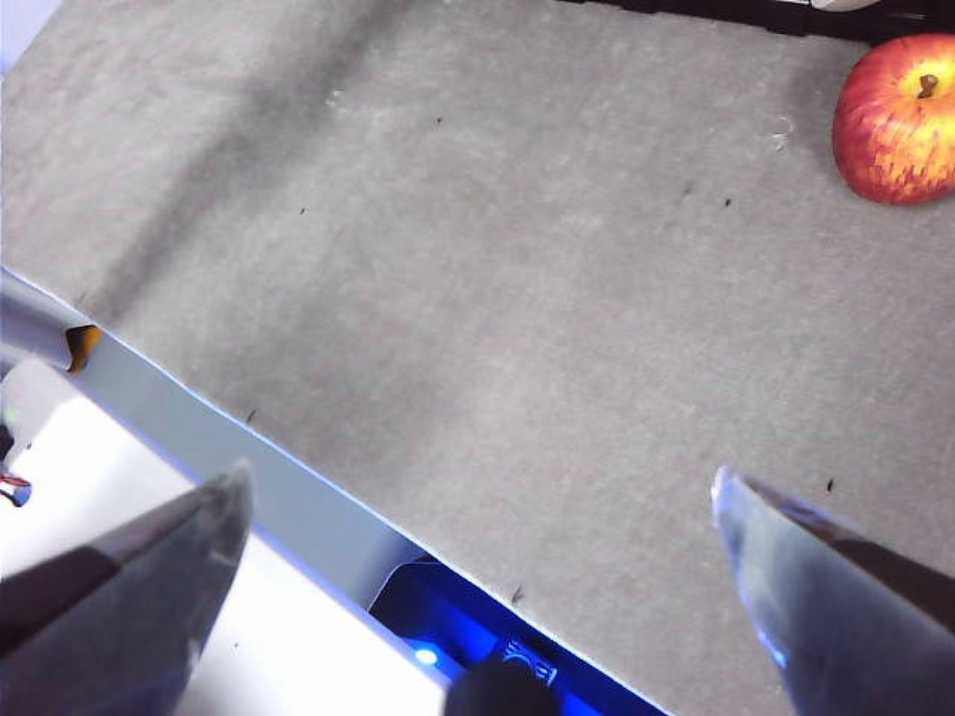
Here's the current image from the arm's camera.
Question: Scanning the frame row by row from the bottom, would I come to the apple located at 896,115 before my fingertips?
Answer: No.

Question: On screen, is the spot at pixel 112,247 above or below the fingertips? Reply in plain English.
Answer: In the frame, the spot at pixel 112,247 is above the fingertips.

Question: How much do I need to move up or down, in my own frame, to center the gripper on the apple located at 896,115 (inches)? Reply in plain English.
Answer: Jog 2.5 inches up.

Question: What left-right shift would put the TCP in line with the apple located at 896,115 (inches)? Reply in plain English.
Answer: Around 7.3 inches to the right.

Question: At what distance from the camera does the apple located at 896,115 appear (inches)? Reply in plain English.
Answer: 12.1 inches, roughly.

